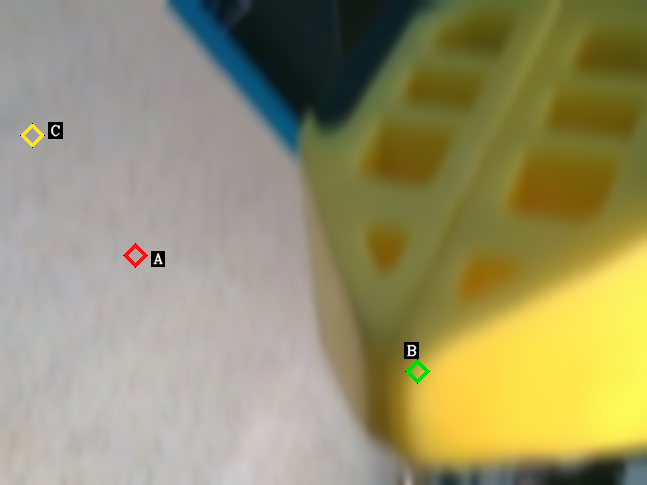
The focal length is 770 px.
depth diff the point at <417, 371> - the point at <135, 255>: -39.4 centimeters
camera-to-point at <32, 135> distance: 46.0 centimeters
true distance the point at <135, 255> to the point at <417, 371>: 41.2 centimeters
